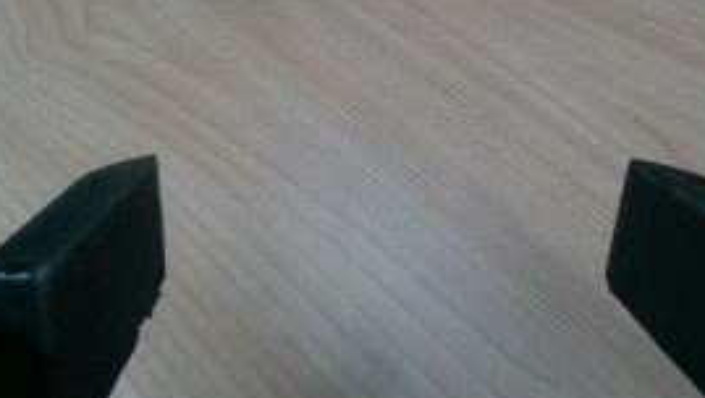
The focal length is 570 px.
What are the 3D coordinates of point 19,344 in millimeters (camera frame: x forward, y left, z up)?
(63, 37, -16)

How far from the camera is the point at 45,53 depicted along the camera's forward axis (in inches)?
8.78

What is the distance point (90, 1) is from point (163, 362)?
0.173 metres

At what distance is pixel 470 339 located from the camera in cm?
15.4

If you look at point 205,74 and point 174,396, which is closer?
point 174,396

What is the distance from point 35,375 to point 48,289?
11 millimetres

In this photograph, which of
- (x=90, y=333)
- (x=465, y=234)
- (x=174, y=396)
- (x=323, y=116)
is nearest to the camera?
(x=90, y=333)

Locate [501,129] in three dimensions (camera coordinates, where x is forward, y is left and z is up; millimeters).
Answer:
(195, -51, 24)

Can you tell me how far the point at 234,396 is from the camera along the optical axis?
0.146 meters

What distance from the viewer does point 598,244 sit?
17.0cm

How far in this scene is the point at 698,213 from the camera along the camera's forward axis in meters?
0.079

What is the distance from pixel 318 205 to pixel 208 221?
35 millimetres

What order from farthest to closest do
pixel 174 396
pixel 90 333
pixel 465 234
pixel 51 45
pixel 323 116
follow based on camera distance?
pixel 51 45, pixel 323 116, pixel 465 234, pixel 174 396, pixel 90 333

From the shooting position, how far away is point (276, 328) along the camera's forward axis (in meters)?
0.157

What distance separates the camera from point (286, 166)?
0.188 m

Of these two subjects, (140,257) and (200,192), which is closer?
(140,257)

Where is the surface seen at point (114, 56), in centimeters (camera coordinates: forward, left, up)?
(22.1, 9.6, 5.7)

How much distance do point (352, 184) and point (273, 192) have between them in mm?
25

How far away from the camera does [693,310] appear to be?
81 mm

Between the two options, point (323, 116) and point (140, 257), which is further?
point (323, 116)

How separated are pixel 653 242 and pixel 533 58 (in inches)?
5.61

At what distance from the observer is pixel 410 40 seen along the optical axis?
0.222 metres

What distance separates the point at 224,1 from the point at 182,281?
0.133 metres
